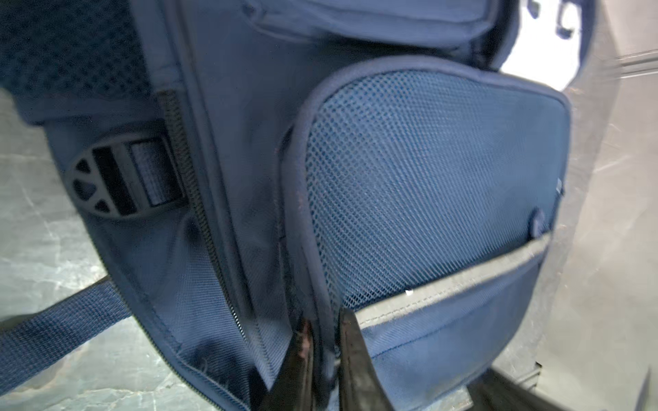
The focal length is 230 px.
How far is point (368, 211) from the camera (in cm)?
9.0
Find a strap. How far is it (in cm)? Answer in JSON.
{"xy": [87, 307], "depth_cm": 12.1}
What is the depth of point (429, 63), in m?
0.09
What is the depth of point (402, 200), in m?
0.10
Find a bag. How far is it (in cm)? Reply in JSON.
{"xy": [320, 159], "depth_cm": 7.7}
